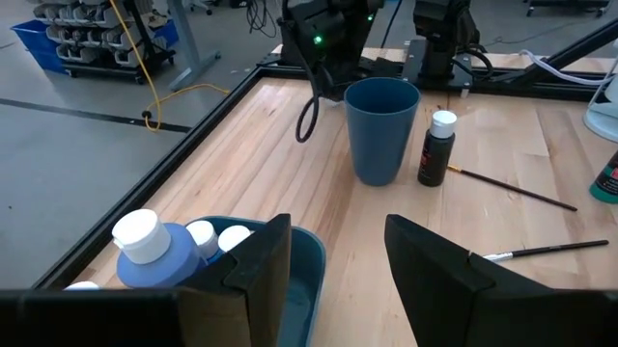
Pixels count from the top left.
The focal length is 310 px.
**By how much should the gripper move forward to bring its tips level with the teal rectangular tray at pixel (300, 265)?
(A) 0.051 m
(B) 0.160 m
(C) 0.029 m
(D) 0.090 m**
B

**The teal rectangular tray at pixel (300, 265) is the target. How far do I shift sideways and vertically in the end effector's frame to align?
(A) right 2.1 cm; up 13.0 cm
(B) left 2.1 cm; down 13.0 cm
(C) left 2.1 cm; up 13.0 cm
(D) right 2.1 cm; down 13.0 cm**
B

